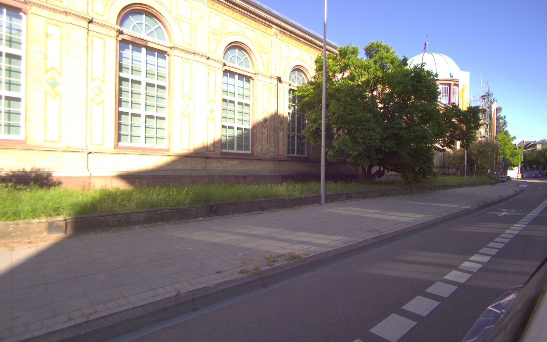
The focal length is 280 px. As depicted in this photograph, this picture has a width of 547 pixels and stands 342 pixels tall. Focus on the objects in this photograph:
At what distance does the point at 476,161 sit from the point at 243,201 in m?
37.4

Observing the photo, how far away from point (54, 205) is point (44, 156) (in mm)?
5645

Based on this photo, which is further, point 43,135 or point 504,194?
point 504,194

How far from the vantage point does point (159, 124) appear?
1278cm

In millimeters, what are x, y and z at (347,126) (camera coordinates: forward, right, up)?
(12803, 3501, 1806)

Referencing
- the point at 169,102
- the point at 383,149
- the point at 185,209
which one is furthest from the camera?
the point at 383,149

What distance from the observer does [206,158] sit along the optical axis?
13.9 m

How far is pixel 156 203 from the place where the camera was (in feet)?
22.2

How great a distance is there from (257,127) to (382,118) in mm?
7057

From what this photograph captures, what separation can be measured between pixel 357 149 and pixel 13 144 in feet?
41.9

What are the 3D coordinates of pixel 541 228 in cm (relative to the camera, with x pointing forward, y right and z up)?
(765, 734, -158)

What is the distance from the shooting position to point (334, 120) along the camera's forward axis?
13106 millimetres

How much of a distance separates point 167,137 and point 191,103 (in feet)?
6.26

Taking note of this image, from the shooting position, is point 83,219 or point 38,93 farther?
point 38,93

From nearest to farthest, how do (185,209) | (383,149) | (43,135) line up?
(185,209)
(43,135)
(383,149)

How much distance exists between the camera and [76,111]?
33.6 ft

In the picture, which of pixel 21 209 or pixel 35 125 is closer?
pixel 21 209

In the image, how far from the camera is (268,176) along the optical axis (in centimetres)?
1632

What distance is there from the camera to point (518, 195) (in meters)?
18.6

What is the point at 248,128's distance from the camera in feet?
54.0

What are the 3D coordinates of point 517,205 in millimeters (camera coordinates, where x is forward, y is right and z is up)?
(13049, 11420, -1685)

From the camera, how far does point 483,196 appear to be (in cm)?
1524

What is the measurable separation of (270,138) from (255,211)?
8.95 m
